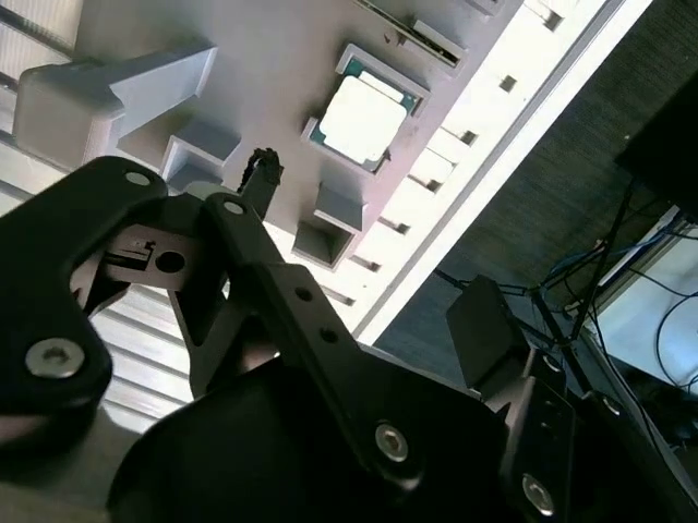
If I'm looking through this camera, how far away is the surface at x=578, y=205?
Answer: 47 inches
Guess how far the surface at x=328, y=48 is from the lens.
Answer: 10 inches
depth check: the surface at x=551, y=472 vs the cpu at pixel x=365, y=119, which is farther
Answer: the cpu at pixel x=365, y=119
